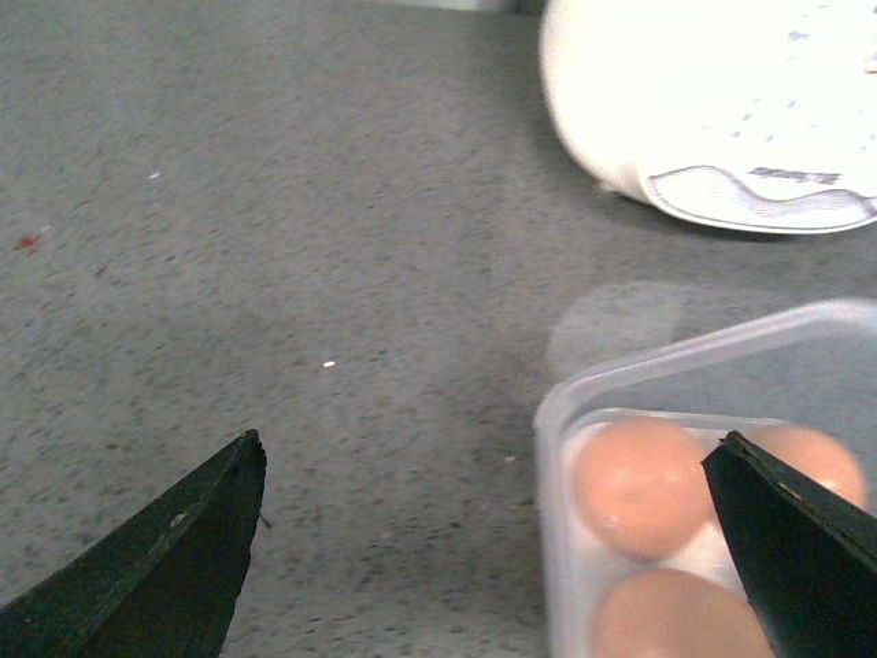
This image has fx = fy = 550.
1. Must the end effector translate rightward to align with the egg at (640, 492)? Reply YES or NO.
YES
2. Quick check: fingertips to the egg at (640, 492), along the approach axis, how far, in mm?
36
